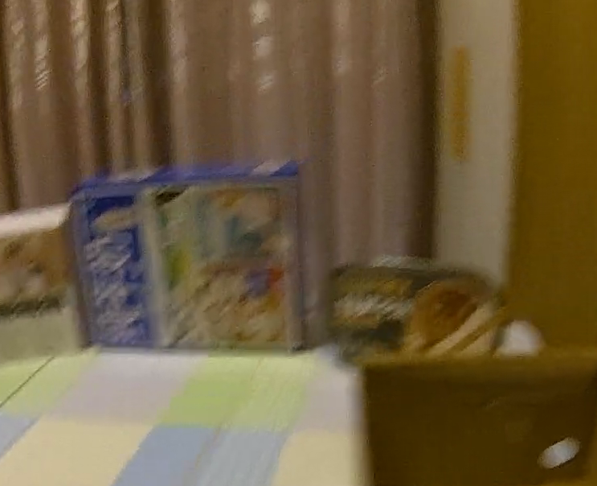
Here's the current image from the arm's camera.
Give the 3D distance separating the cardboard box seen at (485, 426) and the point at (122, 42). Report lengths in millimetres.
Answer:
1448 millimetres
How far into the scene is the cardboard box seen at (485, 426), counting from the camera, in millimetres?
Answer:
446 millimetres
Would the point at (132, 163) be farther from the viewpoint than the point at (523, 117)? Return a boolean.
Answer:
True
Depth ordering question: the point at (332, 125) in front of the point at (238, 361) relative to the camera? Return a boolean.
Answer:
False
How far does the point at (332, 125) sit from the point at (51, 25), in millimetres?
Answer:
870 millimetres
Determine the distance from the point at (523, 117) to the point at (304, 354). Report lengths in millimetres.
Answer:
419 millimetres
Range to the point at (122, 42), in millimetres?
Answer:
1545 millimetres
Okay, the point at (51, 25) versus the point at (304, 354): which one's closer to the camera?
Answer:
The point at (304, 354)
